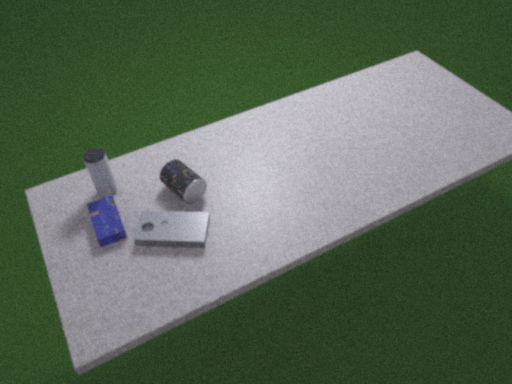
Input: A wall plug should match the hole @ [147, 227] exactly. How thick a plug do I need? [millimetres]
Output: 30 millimetres.
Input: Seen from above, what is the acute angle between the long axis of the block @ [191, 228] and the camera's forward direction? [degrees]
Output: 86°.
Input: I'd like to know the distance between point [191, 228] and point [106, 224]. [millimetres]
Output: 204 millimetres.
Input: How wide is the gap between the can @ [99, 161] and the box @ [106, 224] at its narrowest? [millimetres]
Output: 21 millimetres.
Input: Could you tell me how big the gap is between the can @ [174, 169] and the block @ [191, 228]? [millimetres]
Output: 30 millimetres.
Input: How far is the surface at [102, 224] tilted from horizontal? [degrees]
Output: 0°.
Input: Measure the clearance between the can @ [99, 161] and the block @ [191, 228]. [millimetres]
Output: 114 millimetres.
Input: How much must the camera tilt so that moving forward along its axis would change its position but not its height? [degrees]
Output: 48°.
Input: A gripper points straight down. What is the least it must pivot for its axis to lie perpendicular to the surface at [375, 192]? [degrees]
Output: 0°.
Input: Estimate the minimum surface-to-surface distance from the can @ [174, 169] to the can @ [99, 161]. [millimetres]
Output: 115 millimetres.
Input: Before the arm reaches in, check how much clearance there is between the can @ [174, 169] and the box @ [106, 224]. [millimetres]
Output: 124 millimetres.
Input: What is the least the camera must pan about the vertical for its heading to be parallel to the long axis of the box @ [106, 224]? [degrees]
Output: 24°.
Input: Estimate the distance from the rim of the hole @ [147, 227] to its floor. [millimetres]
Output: 13 millimetres.
